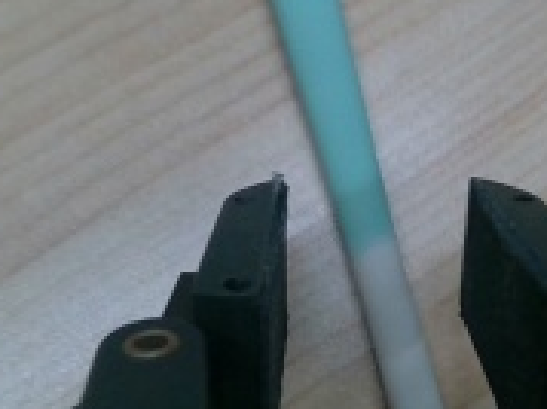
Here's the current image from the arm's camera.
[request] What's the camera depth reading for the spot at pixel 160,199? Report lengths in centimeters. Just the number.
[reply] 12.8
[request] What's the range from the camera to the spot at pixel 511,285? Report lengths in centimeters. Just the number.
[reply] 8.0
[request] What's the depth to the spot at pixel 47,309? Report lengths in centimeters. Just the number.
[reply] 12.3
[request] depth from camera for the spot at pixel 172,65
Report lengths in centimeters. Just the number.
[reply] 13.5
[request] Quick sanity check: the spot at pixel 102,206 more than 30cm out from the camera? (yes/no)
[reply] no
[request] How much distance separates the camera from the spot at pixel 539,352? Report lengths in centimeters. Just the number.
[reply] 7.3
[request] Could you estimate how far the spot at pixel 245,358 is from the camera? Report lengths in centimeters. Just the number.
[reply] 7.4
